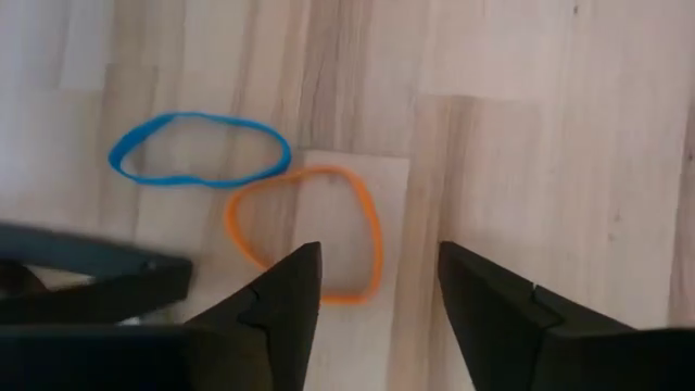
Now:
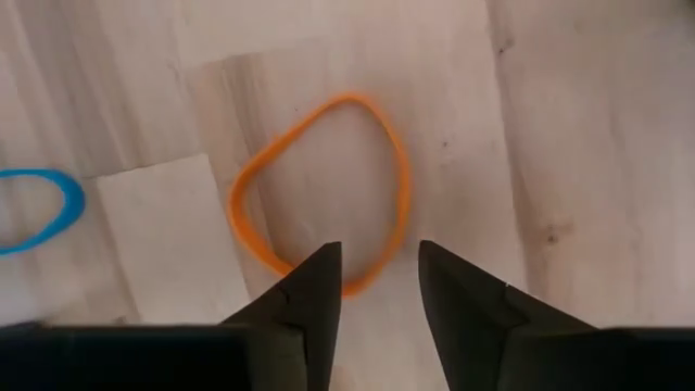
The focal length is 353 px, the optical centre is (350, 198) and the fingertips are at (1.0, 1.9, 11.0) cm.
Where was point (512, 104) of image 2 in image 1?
[688, 205]
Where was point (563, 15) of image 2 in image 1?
out of view
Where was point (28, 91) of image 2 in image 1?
[288, 67]
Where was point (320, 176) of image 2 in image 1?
[500, 213]
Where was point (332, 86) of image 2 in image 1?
[536, 144]
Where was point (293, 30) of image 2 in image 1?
[518, 92]
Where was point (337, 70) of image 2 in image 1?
[545, 133]
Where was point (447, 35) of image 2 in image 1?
[645, 129]
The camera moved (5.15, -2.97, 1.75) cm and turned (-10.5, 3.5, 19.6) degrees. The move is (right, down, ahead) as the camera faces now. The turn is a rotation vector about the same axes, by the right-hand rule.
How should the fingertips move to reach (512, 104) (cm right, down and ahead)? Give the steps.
Match in image 1: (688, 205)
Lens distortion: small
Without the rotation = (688, 205) rotated by (10.5, -3.5, -19.6) degrees = (635, 33)
Parallax in x = 635 - 512 = 123 px
Pixels from centre = 635 - 350 = 285 px
Depth = (focal length × move right - pixels from centre × move ahead) / parallax = (353 × 5.15 - 285 × 1.75) / 123 = (1817.95 - 498.75) / 123 = 1319.2 / 123 = 10.7 cm
Right of the camera = (x - centre x) × depth / focal length = (512 - 350) × 10.7 / 353 = 4.9 cm
Down from the camera = (y - centre y) × depth / focal length = (104 - 198) × 10.7 / 353 = -2.8 cm
Offset = (right, down, depth) - fingertips = (4.9, -2.8, 10.7) - (1.0, 1.9, 11.0) = (3.9, -4.7, -0.3) cm
Between the fingers? no
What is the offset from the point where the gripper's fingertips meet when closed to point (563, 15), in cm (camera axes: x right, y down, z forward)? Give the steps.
Match in image 1: out of view, so can't triangulate
Estimated depth ≈ 9.8 cm
Right of the camera = (x - centre x) × depth / focal length = (563 - 350) × 9.8 / 353 = 5.9 cm
Down from the camera = (y - centre y) × depth / focal length = (15 - 198) × 9.8 / 353 = -5.1 cm
Offset = (right, down, depth) - fingertips = (5.9, -5.1, 9.8) - (1.0, 1.9, 11.0) = (4.9, -7.0, -1.2) cm
Between the fingers? no
